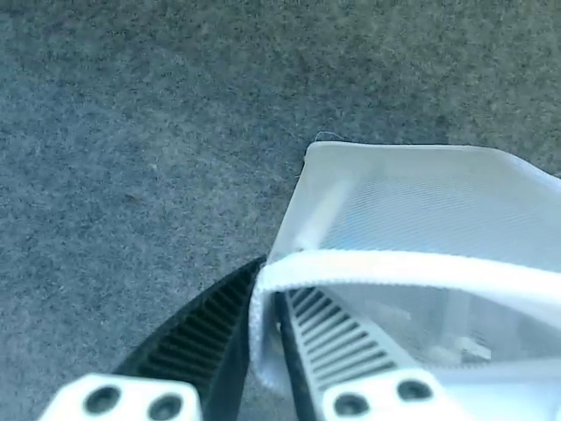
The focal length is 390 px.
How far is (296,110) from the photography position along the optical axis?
30.2 cm

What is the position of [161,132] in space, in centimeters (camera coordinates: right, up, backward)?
(-8.9, 6.0, -29.4)

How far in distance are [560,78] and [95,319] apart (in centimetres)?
39.8

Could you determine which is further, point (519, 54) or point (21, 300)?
point (519, 54)

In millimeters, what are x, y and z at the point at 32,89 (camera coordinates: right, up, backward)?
(-182, 90, -290)

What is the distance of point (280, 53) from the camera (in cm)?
30.5

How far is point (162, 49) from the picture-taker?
0.30 m

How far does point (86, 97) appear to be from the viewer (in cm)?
29.3

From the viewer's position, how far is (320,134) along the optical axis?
0.989 feet

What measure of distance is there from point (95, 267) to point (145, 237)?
40 mm

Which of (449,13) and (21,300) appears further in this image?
(449,13)

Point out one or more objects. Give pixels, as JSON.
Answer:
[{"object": "mesh pouch", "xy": [422, 219]}]

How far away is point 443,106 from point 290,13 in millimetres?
138

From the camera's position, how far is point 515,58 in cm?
31.3

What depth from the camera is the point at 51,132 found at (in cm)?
28.8

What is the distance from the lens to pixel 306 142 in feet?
0.99

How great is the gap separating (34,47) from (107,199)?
0.415 feet
